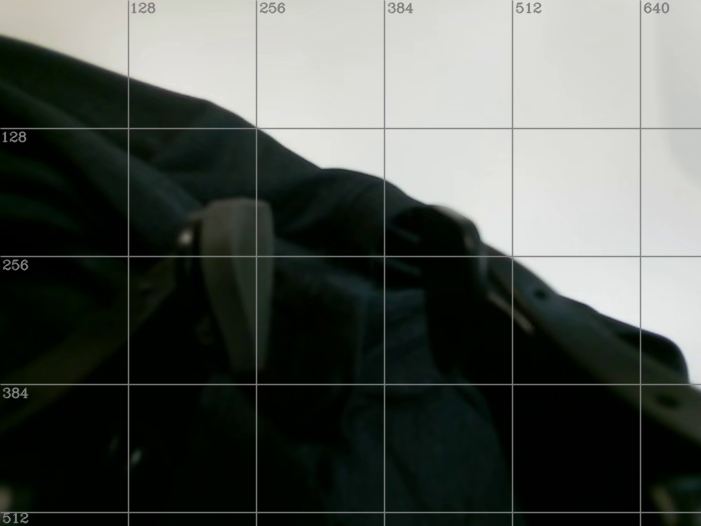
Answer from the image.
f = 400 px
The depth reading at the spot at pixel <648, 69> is 23.2 cm.
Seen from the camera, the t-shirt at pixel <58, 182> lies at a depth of 13.3 cm.
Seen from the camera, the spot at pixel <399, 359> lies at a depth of 13.6 cm.
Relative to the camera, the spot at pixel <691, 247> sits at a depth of 19.3 cm.
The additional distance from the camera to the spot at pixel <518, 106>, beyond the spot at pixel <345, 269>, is 6.4 cm.
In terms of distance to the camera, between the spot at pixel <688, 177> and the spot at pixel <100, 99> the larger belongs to the spot at pixel <688, 177>.
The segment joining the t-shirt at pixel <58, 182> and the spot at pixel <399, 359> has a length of 12.9 cm.
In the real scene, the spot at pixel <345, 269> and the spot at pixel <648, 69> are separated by 22.6 cm, point to point.
